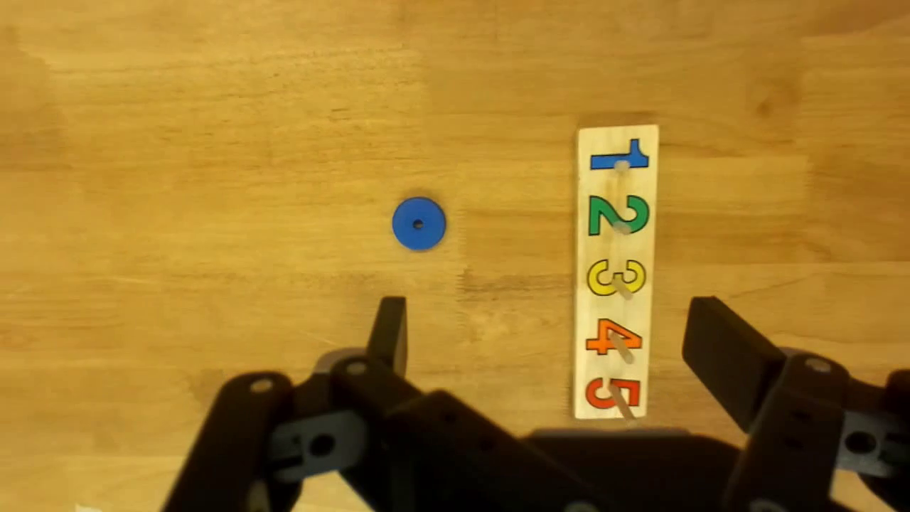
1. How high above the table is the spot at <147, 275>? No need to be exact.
Its height is 0 mm.
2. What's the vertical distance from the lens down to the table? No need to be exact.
The camera is at 372 mm.
